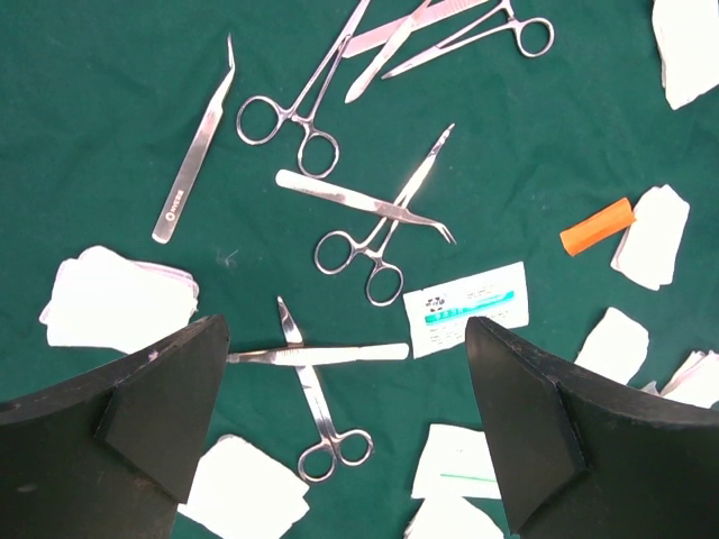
To be in line with the small orange strip at (615, 218), the fingertips should slide 0.197 meters to the right.
In the gripper's forward direction, the gap from the tips to the small orange strip at (615, 218) measures 0.159 meters.
